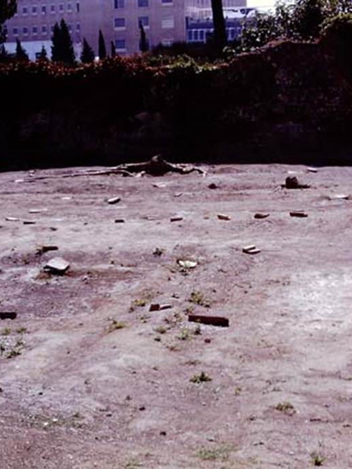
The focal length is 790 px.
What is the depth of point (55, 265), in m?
9.87
